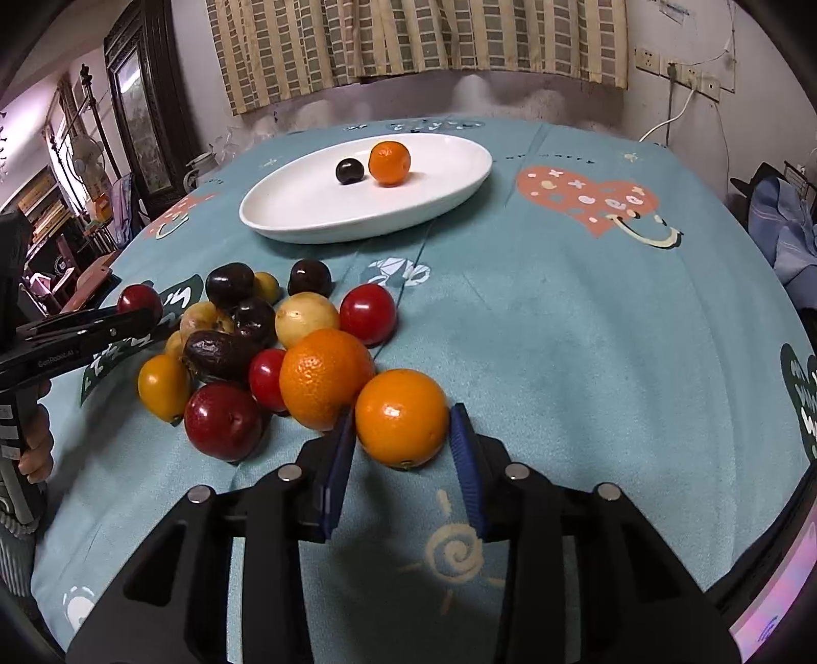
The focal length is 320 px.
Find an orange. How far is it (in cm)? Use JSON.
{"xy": [325, 372], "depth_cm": 11.6}
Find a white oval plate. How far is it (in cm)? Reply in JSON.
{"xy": [299, 204], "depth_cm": 30.6}
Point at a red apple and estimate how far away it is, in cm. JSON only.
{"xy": [222, 416], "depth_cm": 11.7}
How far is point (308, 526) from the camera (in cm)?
6.2
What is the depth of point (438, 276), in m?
0.194
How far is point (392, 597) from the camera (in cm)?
8.6
